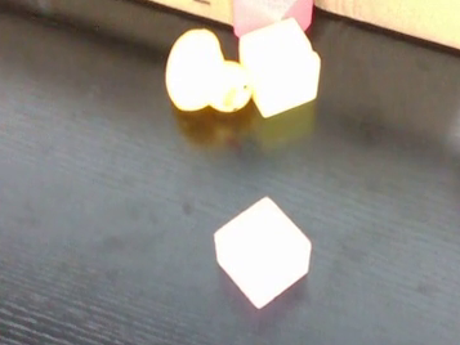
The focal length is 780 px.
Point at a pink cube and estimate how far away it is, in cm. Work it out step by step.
Position in the image: (260, 251)
Endpoints: (234, 217), (292, 286)
Size in pixels = sqrt((292 - 234)^2 + (286 - 217)^2) = 90 px
True size: about 4.9 cm
Depth = focal length * true size / size in pixels = 780 * 4.9 / 90 = 42.5 cm
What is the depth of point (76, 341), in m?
0.401
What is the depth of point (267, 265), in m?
0.394
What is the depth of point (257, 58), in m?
0.452
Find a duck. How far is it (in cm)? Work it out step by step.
Position in the image: (197, 74)
Endpoints: (165, 70), (242, 70)
Size in pixels = 242 - 165 = 77 px
True size: about 4.5 cm
Depth = focal length * true size / size in pixels = 780 * 4.5 / 77 = 45.6 cm
